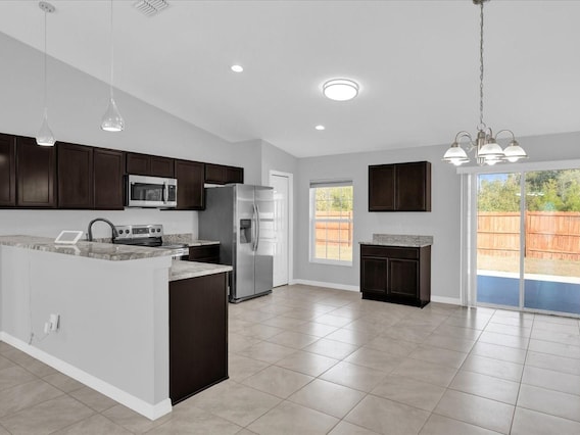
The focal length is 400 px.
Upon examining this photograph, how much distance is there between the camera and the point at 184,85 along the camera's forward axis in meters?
4.77

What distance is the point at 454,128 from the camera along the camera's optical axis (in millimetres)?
5236

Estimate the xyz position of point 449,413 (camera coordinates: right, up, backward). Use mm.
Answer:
(1057, -1296, -2664)

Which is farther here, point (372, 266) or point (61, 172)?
point (372, 266)

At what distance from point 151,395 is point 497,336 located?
3626 mm

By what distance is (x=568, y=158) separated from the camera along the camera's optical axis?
199 inches

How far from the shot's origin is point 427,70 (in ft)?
12.7

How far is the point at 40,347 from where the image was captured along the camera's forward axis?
3.46m

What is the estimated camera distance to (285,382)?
310 centimetres

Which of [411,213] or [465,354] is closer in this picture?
[465,354]

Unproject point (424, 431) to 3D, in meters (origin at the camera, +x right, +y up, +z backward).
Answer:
(0.81, -1.30, -2.43)

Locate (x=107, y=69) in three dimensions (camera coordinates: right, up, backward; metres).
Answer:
(-2.16, 1.75, -4.63)

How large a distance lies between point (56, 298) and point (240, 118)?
11.2 feet

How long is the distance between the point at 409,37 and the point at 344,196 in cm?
371

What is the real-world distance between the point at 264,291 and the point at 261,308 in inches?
32.0

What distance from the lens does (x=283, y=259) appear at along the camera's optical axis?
706 centimetres

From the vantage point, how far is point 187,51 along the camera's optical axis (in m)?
3.99

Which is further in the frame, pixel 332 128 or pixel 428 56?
pixel 332 128

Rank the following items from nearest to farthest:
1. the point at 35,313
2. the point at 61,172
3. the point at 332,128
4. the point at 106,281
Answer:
the point at 106,281 < the point at 35,313 < the point at 61,172 < the point at 332,128

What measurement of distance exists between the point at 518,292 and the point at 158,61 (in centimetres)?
540

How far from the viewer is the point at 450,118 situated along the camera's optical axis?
4968 millimetres

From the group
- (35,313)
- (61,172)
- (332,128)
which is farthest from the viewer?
(332,128)

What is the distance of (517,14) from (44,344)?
15.3 feet
